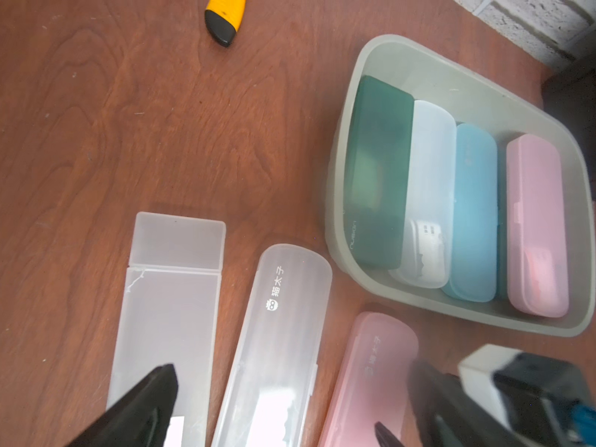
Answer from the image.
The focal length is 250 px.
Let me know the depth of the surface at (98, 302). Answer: 20.4 centimeters
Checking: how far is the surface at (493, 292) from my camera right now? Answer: 30.7 centimeters
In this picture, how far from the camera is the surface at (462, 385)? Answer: 16.8 centimeters
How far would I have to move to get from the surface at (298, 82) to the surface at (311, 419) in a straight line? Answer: 33.9 centimeters
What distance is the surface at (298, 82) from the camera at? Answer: 29.8 centimeters
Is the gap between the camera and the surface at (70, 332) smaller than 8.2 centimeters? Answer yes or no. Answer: No
